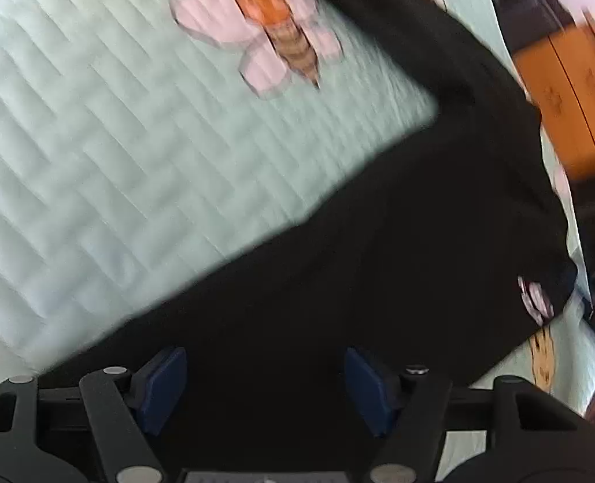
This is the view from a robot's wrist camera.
Which is nearer in depth, the black garment @ column 417, row 226 or the mint quilted bedspread @ column 41, row 145? Return JSON.
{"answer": "mint quilted bedspread"}
Tell me the distance between the mint quilted bedspread @ column 41, row 145 and the black garment @ column 417, row 226. (Unit: m) Return JSON.
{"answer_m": 0.229}
Looking at this photo, what's the depth of the point at column 85, row 275? (Unit: m) Return JSON.
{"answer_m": 0.147}
Say the depth of the point at column 217, row 39. (Unit: m) Return JSON.
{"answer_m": 0.223}
Are the camera and the point at column 134, row 77 separated by more than 0.1 m? Return JSON.
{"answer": true}
i need the depth for the point at column 122, row 43
(Unit: m) Return JSON.
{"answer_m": 0.183}
Which is nearer to us in this shot, the point at column 583, row 330 or the point at column 328, row 334? Return JSON.
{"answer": "point at column 328, row 334"}
What is the true 3D distance from the point at column 134, row 77 to the point at column 217, row 39? (Unit: m) Return JSON.
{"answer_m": 0.063}
